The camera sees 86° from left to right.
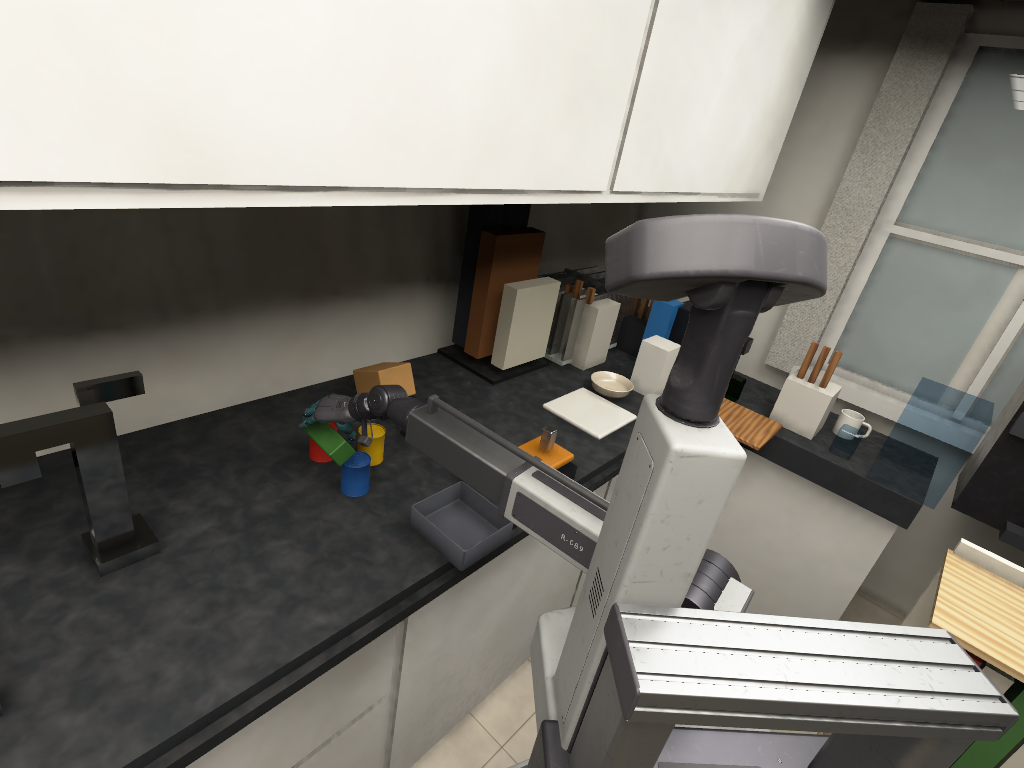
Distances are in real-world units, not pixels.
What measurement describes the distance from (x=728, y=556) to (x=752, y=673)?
1.879 metres

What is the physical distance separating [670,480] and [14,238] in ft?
4.510

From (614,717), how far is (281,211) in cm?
145.2

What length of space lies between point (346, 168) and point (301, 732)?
1073 mm

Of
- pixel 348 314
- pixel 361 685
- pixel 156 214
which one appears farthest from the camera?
pixel 348 314

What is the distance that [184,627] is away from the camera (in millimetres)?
962

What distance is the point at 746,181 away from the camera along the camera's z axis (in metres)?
1.891

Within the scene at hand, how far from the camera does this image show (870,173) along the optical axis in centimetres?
219.5

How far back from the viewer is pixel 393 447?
153.2cm

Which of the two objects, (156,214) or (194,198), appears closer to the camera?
(194,198)

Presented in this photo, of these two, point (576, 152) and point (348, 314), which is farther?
point (348, 314)

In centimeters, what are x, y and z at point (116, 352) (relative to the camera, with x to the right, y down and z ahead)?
(-97.7, -7.8, 136.9)

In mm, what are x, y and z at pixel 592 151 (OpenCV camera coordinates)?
(173, -499, 1189)

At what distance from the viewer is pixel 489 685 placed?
1.808 m

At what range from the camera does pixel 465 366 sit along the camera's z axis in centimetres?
203.5

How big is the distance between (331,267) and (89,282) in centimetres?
62.0

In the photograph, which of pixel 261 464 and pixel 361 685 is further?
pixel 261 464

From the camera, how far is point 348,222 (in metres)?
1.692

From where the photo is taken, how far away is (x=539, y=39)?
948 millimetres

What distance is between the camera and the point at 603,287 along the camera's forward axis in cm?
230.7

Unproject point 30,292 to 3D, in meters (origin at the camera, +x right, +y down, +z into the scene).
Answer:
(-1.037, -0.197, 1.194)

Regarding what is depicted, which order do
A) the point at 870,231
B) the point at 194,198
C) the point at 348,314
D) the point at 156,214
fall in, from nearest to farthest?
the point at 194,198 < the point at 156,214 < the point at 348,314 < the point at 870,231

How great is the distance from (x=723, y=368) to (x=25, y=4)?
2.357ft
